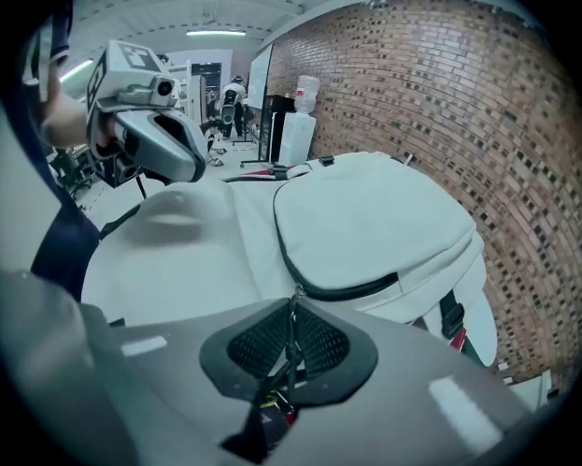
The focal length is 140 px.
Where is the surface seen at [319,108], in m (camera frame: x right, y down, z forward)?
(0.353, -1.545, 1.385)

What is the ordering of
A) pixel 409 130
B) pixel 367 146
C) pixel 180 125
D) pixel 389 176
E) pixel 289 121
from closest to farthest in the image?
1. pixel 180 125
2. pixel 389 176
3. pixel 409 130
4. pixel 367 146
5. pixel 289 121

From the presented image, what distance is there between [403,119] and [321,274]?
136.9 centimetres

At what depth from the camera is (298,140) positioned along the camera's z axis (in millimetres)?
1518

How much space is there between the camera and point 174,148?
9.3 cm

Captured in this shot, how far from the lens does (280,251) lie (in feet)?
0.552

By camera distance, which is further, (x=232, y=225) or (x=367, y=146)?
(x=367, y=146)

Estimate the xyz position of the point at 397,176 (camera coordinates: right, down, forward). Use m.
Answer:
(0.190, -0.100, 0.205)

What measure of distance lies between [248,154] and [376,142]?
208.4cm

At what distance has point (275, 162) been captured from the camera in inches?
77.96

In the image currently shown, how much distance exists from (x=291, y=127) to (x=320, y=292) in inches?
71.16

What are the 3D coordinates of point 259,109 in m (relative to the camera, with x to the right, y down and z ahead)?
(-0.455, -1.721, 1.582)

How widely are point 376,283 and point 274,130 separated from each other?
2053mm

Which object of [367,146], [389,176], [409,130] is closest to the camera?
[389,176]

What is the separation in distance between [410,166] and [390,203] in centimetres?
112.5

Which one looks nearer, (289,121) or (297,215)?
(297,215)

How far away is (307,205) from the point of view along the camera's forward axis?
7.76 inches

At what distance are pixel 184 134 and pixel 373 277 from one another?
0.241 m

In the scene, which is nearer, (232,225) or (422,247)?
(422,247)

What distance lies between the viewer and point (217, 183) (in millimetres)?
218

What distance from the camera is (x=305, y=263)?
0.147 meters

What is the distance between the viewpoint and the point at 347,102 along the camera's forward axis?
1.059m

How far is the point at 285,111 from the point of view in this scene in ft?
4.984
